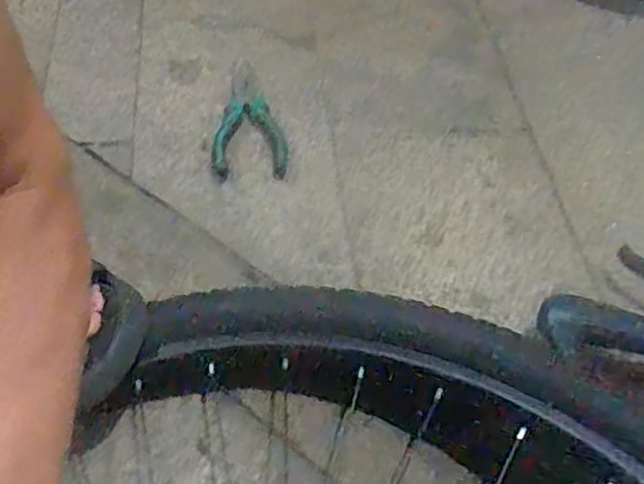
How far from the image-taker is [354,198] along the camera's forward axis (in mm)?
637

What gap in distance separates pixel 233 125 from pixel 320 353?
26.4 centimetres

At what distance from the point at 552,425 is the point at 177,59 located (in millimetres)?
502

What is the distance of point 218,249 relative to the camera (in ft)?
1.970

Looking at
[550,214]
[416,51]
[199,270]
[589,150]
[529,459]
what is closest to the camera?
[529,459]

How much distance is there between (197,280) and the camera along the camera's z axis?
58.2 centimetres

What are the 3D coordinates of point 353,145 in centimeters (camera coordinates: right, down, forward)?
(2.9, -9.7, 69.2)

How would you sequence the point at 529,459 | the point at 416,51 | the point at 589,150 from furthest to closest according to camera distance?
the point at 416,51 → the point at 589,150 → the point at 529,459

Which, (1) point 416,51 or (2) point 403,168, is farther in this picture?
(1) point 416,51

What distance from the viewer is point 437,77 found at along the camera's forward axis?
0.784 metres

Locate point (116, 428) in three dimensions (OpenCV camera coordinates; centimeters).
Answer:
(-15.0, 13.5, 49.1)

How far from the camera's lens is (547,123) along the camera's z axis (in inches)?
28.89

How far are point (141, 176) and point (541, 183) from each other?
1.227 feet

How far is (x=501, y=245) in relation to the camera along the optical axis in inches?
24.89

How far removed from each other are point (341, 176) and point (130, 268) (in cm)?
21.4

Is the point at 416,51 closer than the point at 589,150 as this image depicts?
No

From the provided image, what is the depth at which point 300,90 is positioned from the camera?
69.4 centimetres

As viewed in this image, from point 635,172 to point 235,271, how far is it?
15.86 inches

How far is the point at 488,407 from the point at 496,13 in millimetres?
549

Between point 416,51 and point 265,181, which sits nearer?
point 265,181

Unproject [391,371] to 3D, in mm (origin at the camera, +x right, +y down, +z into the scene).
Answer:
(46, 90, 504)

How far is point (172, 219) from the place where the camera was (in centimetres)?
61.1

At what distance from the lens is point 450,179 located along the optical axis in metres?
0.664
